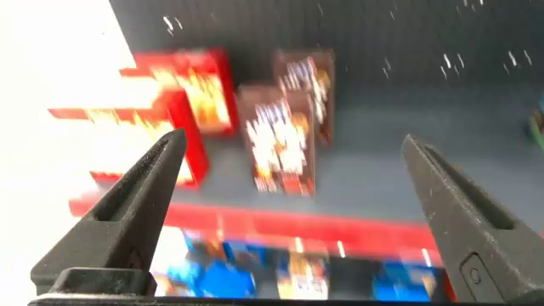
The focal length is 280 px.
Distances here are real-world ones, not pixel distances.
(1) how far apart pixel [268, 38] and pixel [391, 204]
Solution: about 36.9 centimeters
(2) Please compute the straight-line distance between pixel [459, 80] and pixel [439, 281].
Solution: about 44.1 centimeters
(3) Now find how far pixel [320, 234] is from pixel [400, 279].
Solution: about 33.2 centimeters
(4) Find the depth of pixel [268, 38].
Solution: about 52.7 centimeters
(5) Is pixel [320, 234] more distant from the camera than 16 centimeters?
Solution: yes
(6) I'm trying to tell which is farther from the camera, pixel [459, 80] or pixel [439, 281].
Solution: pixel [439, 281]
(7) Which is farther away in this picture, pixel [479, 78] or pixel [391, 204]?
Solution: pixel [479, 78]
